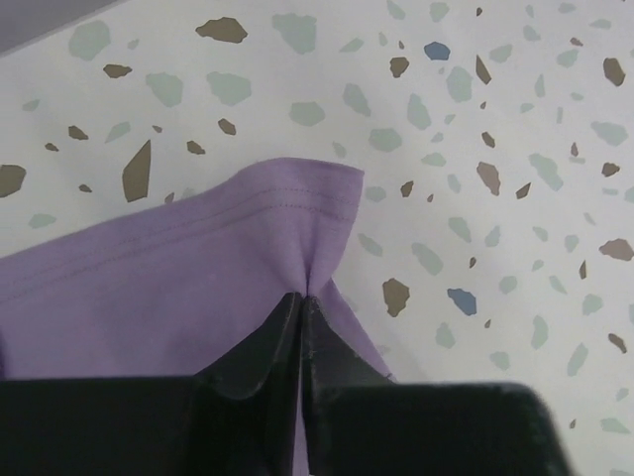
ok so the point at column 517, row 186 and the point at column 344, row 350, which one is further away from the camera in this shot
The point at column 517, row 186
distance from camera to the point at column 210, row 76, in cm?
20.6cm
What is the distance between the camera and the point at column 534, row 156, in cm?
22.6cm
In the actual world, the point at column 8, row 223 is how far from the point at column 517, row 186, in cm?
26.8cm
Does the point at column 576, row 436 fall at a range of less than 40cm from the camera?
Yes
